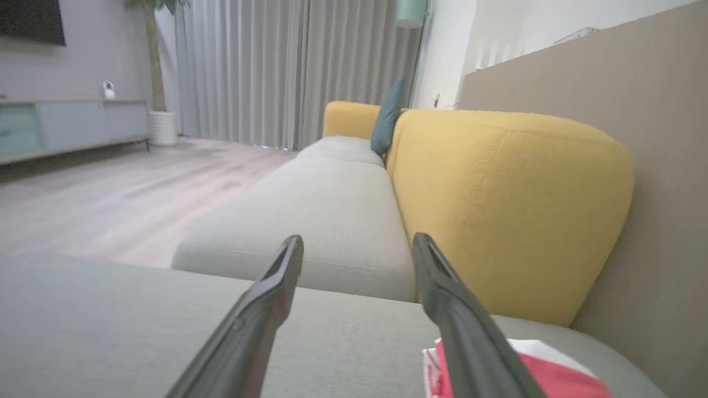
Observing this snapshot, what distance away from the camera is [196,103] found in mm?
3509

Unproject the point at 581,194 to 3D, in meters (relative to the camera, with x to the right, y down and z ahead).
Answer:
(0.372, -0.043, 0.437)

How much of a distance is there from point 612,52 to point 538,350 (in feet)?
2.254

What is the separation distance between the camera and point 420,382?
294mm

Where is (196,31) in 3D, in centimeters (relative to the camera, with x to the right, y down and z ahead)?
(-191.4, -229.5, 319.6)

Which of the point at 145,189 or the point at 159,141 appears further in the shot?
the point at 159,141

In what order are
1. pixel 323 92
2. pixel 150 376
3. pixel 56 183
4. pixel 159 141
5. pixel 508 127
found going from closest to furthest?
pixel 150 376 → pixel 508 127 → pixel 56 183 → pixel 159 141 → pixel 323 92

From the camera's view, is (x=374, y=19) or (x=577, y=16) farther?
(x=374, y=19)

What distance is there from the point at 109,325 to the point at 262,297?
0.372 m

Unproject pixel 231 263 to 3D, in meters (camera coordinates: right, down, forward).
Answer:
(-0.263, 0.092, 0.580)

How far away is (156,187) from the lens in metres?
1.803

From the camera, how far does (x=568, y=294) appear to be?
511mm

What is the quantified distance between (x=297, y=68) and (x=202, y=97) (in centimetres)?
130.9

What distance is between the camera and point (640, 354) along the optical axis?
419 mm

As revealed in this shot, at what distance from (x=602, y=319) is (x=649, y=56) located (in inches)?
19.44

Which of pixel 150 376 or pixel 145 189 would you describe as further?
pixel 145 189

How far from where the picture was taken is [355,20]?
311.0 centimetres

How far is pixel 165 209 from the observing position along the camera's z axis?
1.497 meters

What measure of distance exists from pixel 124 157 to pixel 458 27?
2909 mm

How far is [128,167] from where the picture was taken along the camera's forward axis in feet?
7.038

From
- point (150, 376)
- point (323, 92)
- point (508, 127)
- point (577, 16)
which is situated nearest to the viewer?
point (150, 376)

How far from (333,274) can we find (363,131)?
2310 mm

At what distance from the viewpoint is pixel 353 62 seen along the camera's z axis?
327.5 centimetres
